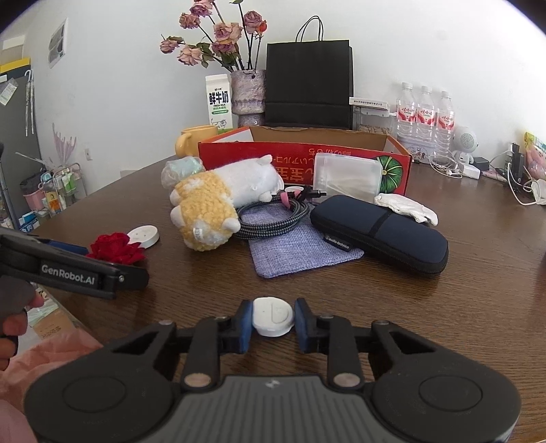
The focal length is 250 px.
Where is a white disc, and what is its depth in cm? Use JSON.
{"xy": [273, 315], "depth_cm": 14.8}
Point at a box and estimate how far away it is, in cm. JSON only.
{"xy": [303, 160], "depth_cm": 34.8}
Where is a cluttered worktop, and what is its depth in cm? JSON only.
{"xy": [443, 306], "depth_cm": 16.9}
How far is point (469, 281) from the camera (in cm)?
19.0
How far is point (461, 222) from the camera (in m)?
0.29
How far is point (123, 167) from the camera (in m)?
1.22
